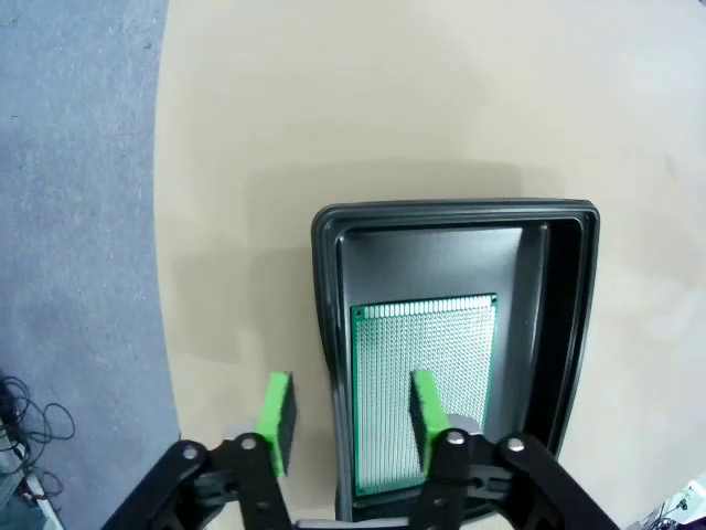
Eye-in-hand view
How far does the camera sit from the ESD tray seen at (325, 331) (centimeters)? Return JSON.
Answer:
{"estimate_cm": 15.2}
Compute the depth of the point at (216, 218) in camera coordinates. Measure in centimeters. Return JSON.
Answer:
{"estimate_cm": 16.3}
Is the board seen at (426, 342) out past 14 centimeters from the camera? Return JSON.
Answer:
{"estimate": true}
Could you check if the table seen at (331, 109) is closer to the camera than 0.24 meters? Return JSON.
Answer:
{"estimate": true}
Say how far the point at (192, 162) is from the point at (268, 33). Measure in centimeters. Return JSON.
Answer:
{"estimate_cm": 6.6}
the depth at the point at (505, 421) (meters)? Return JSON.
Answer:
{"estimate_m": 0.221}
